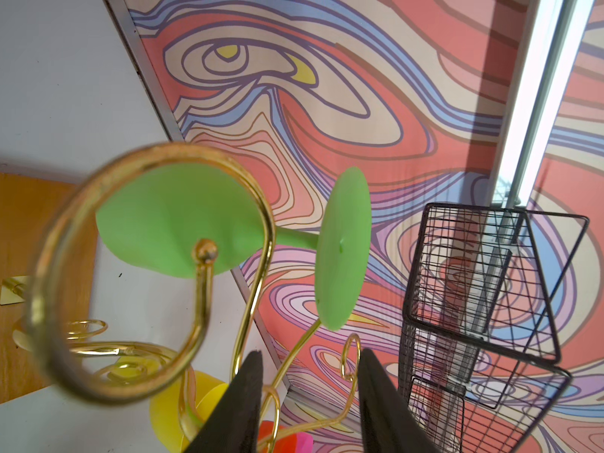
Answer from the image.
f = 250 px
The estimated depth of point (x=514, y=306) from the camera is 35.9 cm.
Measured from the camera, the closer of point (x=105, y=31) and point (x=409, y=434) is point (x=409, y=434).
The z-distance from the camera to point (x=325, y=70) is 29.1 cm.
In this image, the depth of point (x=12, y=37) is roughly 25.3 cm.
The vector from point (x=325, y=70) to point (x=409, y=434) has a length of 31.6 cm.
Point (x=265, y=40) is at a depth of 29.9 cm.
